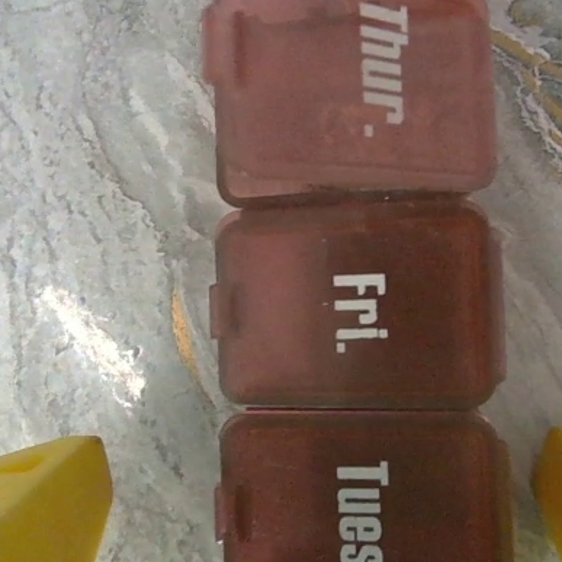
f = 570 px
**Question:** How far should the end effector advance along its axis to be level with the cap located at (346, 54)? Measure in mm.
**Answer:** 5 mm

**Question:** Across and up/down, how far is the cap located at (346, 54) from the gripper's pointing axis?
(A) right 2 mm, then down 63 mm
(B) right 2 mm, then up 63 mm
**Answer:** (B) right 2 mm, then up 63 mm

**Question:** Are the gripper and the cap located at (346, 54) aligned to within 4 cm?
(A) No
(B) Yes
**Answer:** (A) No

